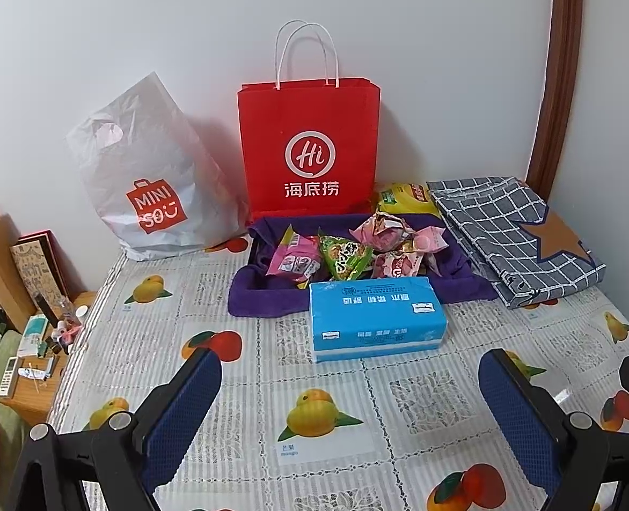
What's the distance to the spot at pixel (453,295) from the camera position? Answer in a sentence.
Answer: The depth is 0.441 m.
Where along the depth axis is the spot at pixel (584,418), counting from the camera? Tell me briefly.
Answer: 0.055 m, roughly.
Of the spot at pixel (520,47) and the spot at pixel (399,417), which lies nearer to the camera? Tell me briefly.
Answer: Looks like the spot at pixel (399,417).
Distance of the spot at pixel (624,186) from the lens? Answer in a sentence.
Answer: I'd estimate 0.428 m.
